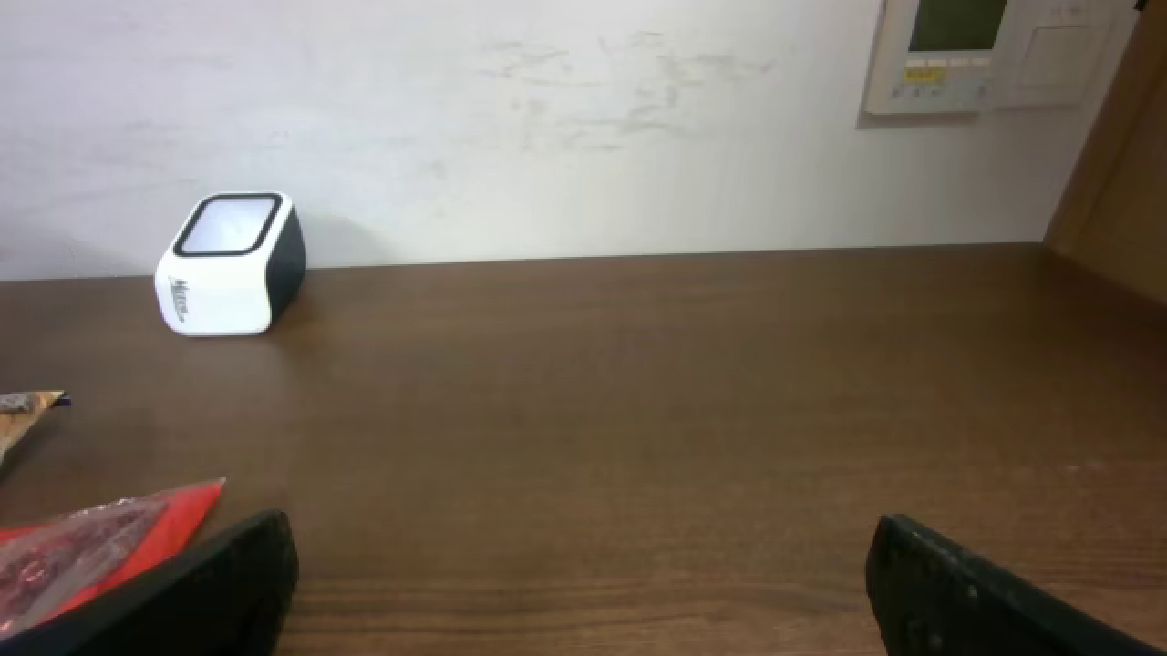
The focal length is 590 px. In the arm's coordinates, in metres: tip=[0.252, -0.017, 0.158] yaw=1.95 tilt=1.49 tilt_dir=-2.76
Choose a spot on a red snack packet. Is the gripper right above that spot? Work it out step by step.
Red snack packet: pixel (70, 556)
Spot straight below the gripper: below the image
Error right in the image ≈ -0.247 m
Error up in the image ≈ 0.122 m
Image right, in the arm's axes = (cos(yaw), sin(yaw)) = (cos(1.95), sin(1.95)) = (-0.370, 0.929)
Image up, in the arm's axes = (-sin(yaw), cos(yaw)) = (-0.929, -0.370)
Move = error right × image right + error up × image up = -0.247 × (-0.370, 0.929) + 0.122 × (-0.929, -0.370) = (-0.022, -0.275) m
Target = tip + move = (0.252, -0.017) + (-0.022, -0.275) = (0.230, -0.292) m
Length of the move = √((-0.022)² + (-0.275)²) = 0.276 m
Lined up (within 0.02 m)? 0.276 ≥ 0.02, so no
